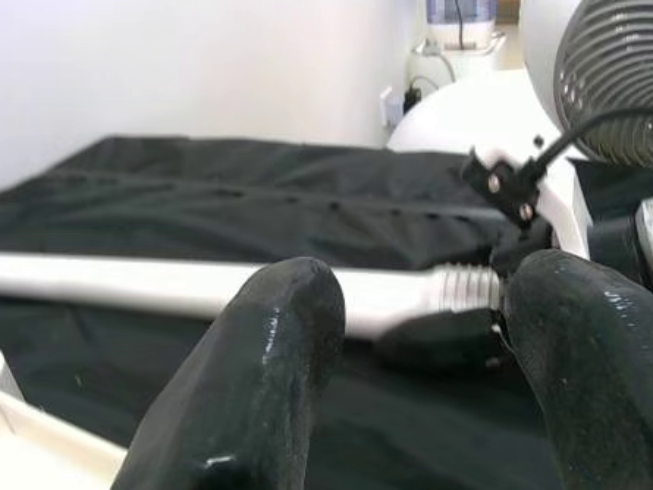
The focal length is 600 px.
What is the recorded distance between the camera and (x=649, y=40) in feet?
1.43

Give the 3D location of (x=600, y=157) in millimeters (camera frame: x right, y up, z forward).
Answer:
(235, 75, 494)

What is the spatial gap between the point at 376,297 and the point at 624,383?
0.28 meters

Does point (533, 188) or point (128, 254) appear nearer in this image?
point (533, 188)

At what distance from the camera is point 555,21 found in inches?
17.83

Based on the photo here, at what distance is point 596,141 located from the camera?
48.2 cm

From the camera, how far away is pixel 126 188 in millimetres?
571

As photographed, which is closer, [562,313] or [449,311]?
[562,313]

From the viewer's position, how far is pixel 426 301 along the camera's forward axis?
330 mm

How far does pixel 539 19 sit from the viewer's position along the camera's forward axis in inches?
18.85

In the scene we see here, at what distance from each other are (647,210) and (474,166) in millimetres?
88

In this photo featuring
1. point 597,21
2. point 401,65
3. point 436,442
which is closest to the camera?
point 436,442

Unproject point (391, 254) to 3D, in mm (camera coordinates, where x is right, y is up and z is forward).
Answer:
(47, -6, 428)

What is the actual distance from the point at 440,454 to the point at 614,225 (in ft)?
0.47

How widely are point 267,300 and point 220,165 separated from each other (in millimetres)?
545

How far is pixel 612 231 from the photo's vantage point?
0.952ft

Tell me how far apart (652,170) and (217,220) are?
14.42 inches

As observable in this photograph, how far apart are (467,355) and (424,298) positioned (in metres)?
0.04

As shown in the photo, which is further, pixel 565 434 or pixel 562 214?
pixel 562 214

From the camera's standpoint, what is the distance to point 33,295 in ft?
1.36

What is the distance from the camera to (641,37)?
434 mm

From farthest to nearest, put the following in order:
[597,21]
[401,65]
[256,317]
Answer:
[401,65] > [597,21] > [256,317]

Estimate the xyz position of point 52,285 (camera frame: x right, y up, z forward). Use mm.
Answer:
(-181, -26, 407)
